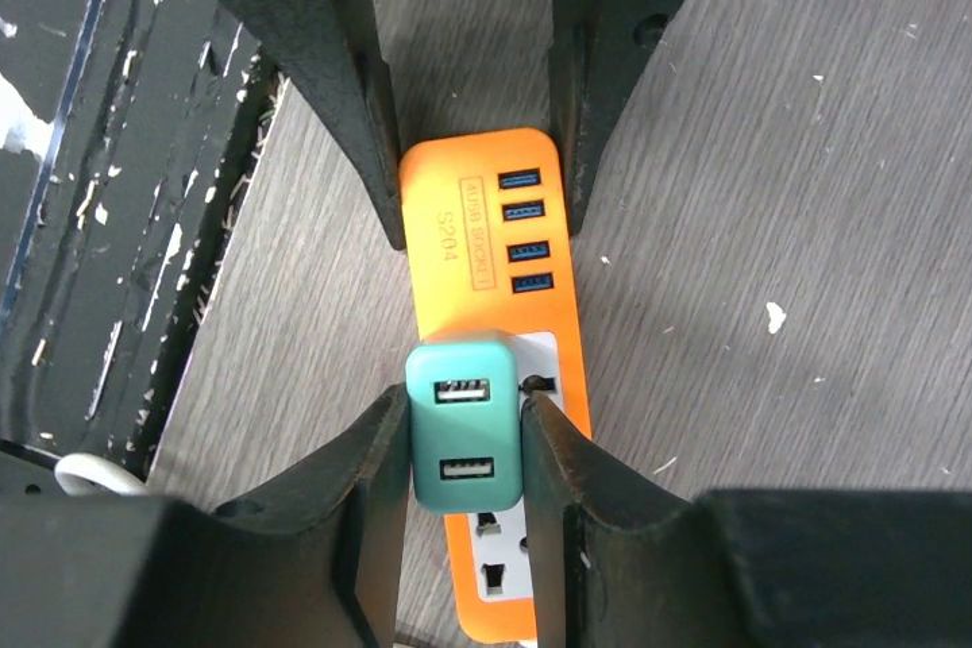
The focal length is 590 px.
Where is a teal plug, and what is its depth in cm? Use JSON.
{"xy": [461, 377], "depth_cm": 13.2}
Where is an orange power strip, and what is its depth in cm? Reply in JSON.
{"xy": [481, 181], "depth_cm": 17.3}
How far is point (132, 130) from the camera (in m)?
0.207
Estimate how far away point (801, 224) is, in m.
0.201
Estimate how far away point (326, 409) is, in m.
0.212
